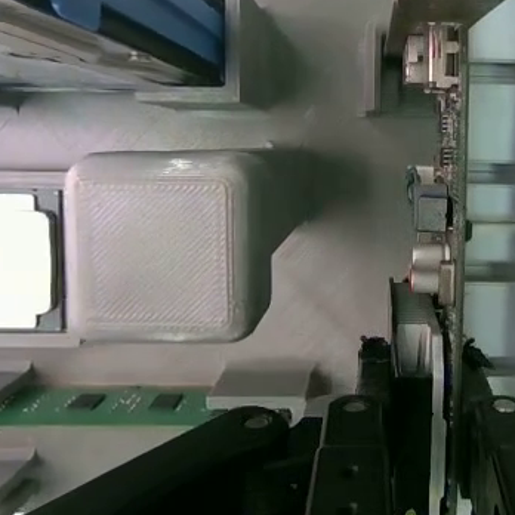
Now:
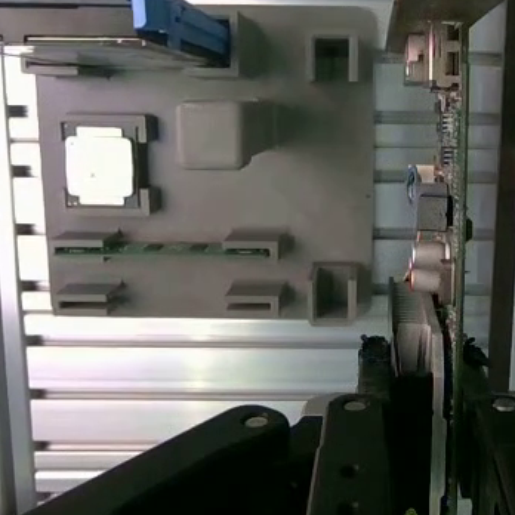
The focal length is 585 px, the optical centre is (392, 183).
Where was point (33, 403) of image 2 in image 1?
out of view
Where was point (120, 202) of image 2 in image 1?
[30, 322]
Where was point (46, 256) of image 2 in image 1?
out of view
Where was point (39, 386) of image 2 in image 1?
out of view
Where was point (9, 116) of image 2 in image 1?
out of view
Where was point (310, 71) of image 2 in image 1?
[373, 94]
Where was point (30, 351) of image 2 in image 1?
out of view
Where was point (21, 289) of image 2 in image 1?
out of view
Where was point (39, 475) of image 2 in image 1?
out of view
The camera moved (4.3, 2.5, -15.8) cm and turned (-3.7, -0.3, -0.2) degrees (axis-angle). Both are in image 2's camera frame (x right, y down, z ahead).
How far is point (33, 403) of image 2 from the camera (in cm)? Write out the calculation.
Same point in image 1: out of view, so can't triangulate
Estimated depth: about 41.0 cm
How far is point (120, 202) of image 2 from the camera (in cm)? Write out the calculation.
Same point in image 1: (30, 322)
Lens distortion: small
With the camera's turn undone = (30, 322) rotated by (3.7, 0.3, 0.2) degrees = (38, 281)
Shift in x = 38 - 120 = -82 px
Pixels from centre = 38 - 392 = -354 px
Depth = (focal length * move right - pixels from centre * move ahead) / shift = (585 * 4.3 - (-354) * (-15.8)) / (-82) = (2515.5 - 5593.2) / (-82) = -3077.7 / (-82) = 37.5 cm
